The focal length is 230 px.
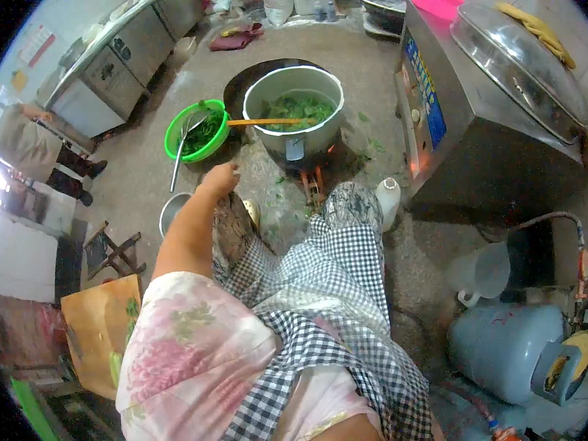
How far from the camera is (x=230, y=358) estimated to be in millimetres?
155

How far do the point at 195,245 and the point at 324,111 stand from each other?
0.749 metres

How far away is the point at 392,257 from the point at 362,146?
53.8 centimetres

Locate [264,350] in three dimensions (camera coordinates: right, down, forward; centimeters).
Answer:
(-2.9, 11.9, 18.2)

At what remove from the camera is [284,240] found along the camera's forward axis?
0.962 meters

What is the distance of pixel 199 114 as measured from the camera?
997 mm

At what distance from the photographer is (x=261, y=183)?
1096 millimetres

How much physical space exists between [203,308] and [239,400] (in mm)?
105

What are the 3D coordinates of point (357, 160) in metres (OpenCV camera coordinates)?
(0.284, -0.270, 0.965)

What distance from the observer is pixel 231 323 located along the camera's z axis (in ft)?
0.645

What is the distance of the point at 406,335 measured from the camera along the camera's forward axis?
0.763 m

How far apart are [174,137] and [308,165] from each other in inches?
28.15

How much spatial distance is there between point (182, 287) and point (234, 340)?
0.081 meters

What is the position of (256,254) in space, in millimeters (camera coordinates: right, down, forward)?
(-89, 79, 519)

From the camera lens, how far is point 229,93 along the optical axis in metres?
0.954

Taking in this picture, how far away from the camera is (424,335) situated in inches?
28.51

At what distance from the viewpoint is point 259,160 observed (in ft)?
3.613
